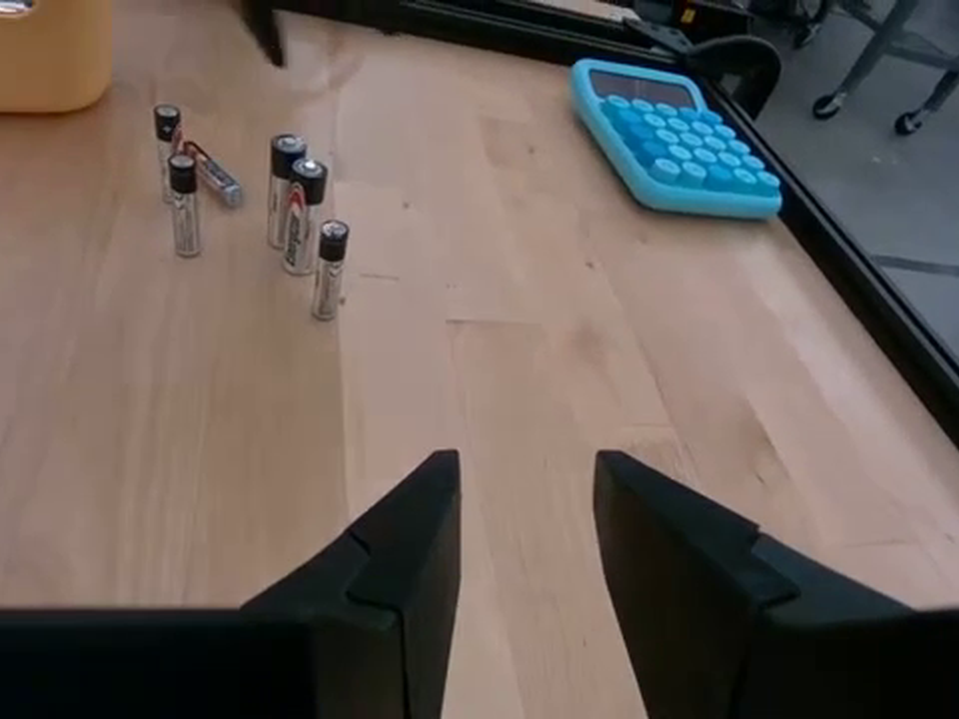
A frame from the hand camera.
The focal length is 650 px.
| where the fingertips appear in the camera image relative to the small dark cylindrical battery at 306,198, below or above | below |
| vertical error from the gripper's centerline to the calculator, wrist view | up by 0.03 m |
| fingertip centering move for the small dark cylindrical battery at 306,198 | left by 0.07 m / up by 0.03 m |
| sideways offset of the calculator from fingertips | right by 0.12 m |
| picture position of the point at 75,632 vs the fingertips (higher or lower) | lower |
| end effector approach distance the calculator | 0.31 m |
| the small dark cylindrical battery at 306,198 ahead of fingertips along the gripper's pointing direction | 0.17 m |
